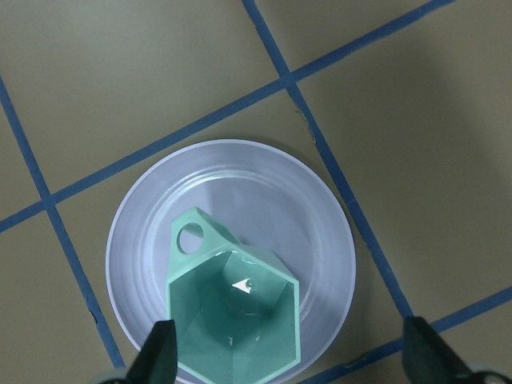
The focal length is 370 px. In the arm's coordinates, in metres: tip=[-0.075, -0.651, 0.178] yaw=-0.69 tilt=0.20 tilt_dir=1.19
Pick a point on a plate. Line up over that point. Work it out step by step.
Plate: pixel (273, 202)
Where the gripper would land: (286, 297)
Gap right in the picture ≈ -0.009 m
Gap up in the picture ≈ 0.063 m
Picture right, in the arm's axes = (cos(yaw), sin(yaw)) = (cos(-0.69), sin(-0.69)) = (0.771, -0.637)
Picture up, in the arm's axes = (-sin(yaw), cos(yaw)) = (0.637, 0.771)
Move = gap right × picture right + gap up × picture up = -0.009 × (0.771, -0.637) + 0.063 × (0.637, 0.771) = (0.033, 0.054) m
Target = tip + move = (-0.075, -0.651) + (0.033, 0.054) = (-0.042, -0.597) m
Distance to move = √(0.033² + 0.054²) = 0.063 m
Lined up before moving (within 0.02 m)? 0.063 ≥ 0.02, so no
